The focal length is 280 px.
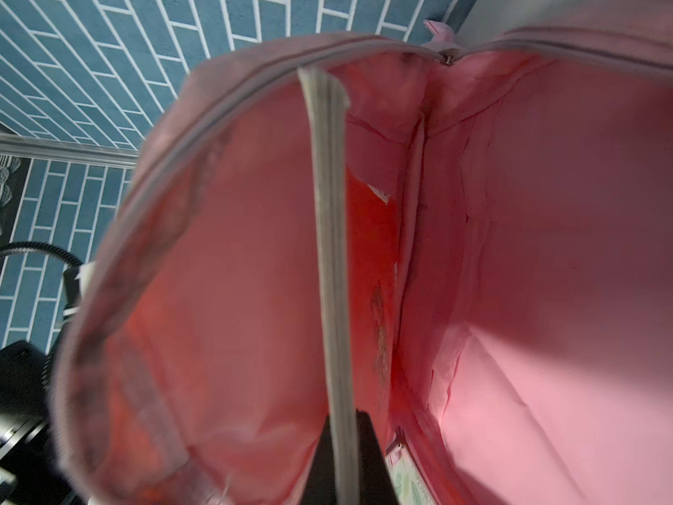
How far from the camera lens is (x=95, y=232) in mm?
708

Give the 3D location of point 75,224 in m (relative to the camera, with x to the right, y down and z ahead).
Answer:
(-0.626, -0.060, 0.704)

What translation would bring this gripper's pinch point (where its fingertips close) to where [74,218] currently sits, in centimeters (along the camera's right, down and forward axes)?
(-63.2, -13.0, 61.5)

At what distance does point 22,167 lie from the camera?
0.71m

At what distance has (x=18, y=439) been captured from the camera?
225mm

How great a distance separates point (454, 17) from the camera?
1.276 ft

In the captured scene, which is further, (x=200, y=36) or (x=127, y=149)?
(x=127, y=149)

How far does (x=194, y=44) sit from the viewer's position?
447 mm

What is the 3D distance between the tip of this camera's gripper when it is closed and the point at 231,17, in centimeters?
49.2

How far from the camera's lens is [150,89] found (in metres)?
0.54

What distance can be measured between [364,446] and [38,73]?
0.76 meters

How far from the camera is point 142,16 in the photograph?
0.41 m

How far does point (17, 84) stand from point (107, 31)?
0.879 feet

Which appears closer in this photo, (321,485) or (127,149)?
(321,485)

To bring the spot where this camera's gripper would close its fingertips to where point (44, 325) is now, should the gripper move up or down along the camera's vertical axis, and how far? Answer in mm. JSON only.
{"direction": "down", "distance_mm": 100}

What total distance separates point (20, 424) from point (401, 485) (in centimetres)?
31.9

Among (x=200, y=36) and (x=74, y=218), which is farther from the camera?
(x=74, y=218)

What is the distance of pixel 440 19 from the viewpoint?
0.39m

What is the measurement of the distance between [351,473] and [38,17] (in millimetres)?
650

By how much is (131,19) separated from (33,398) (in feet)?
1.48

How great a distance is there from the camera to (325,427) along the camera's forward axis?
0.273ft

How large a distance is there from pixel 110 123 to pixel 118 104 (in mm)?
86

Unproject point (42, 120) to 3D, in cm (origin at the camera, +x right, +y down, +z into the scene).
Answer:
(-62.7, -26.4, 64.0)

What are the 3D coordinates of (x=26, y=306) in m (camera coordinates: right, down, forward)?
(-0.690, 0.113, 0.651)

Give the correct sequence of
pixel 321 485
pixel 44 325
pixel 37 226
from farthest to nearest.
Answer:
pixel 37 226, pixel 44 325, pixel 321 485

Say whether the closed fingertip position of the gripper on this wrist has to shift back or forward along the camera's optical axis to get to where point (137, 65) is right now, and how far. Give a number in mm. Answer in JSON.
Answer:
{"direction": "forward", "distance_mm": 399}

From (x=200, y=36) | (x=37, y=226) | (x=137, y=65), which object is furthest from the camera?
(x=37, y=226)
